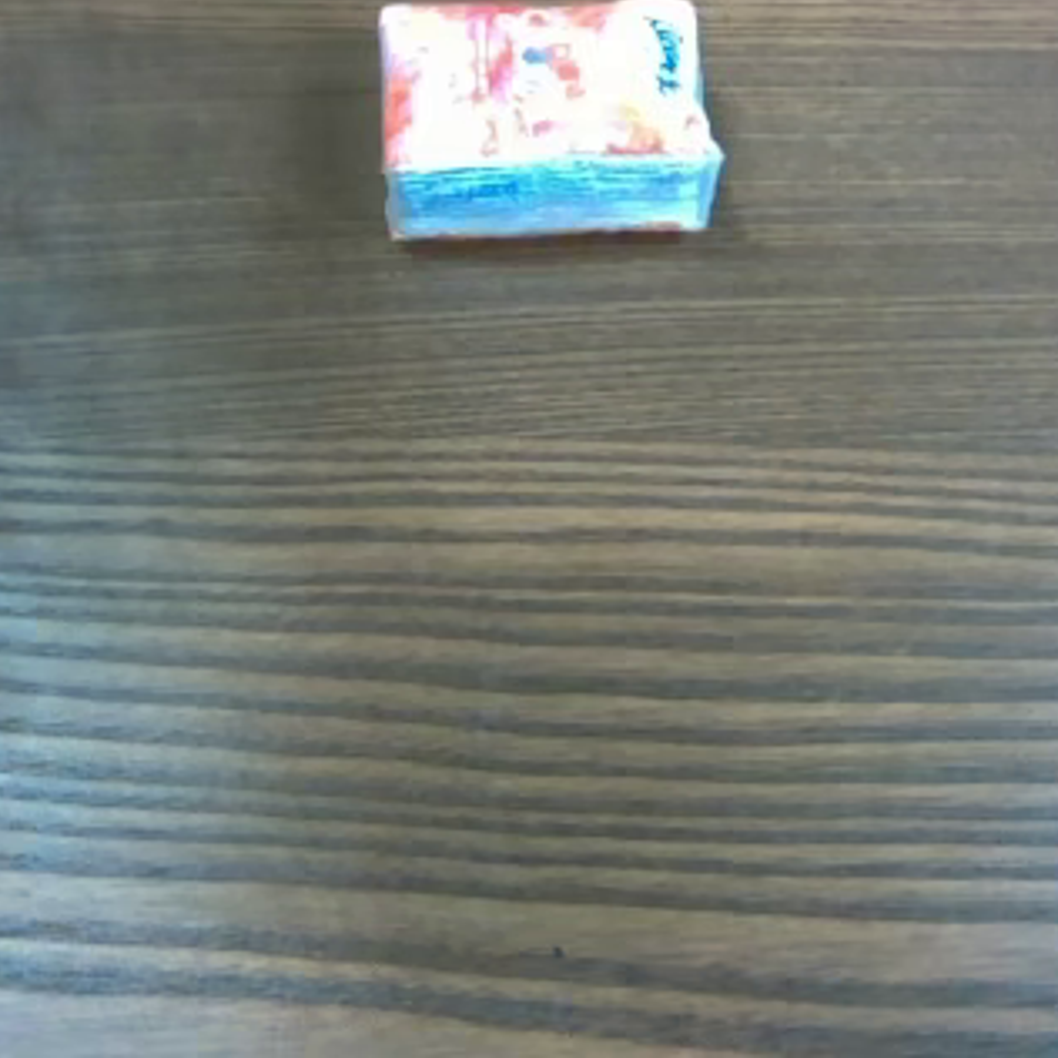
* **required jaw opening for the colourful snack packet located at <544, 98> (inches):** 2.7
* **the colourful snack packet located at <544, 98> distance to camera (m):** 0.238
